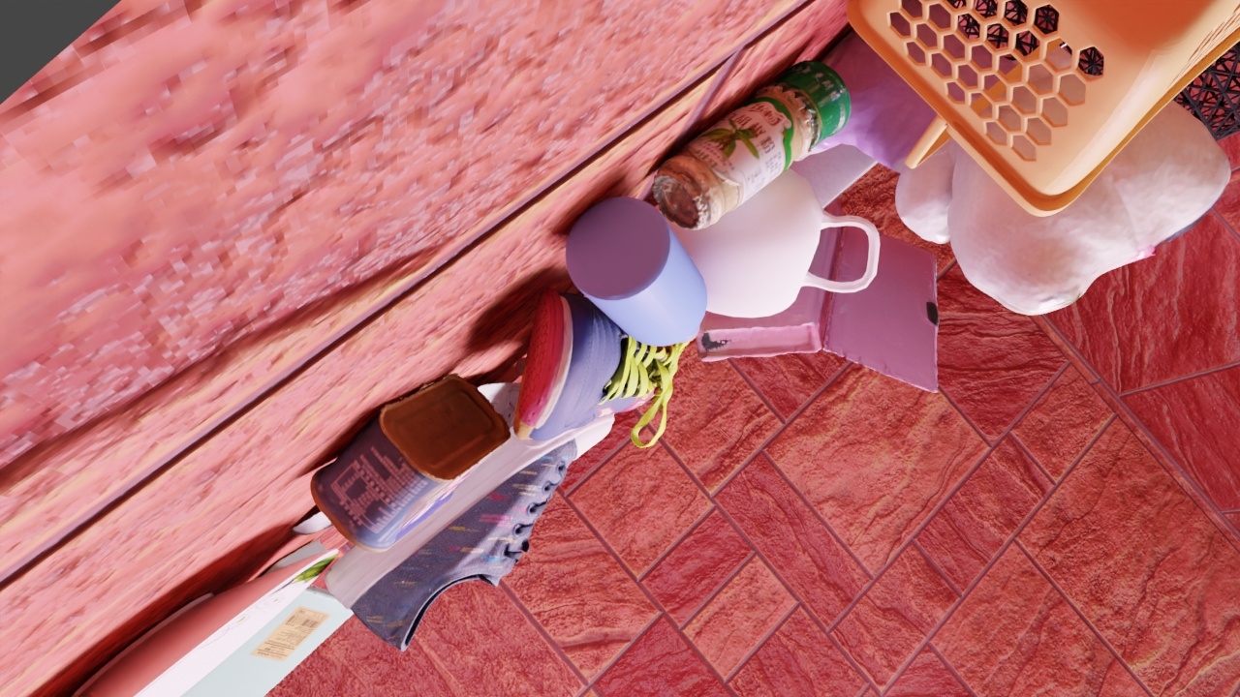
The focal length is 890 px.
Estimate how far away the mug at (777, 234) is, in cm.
49.6
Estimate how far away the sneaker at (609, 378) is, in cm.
53.2
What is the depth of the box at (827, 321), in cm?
69.6
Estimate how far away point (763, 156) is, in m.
0.41
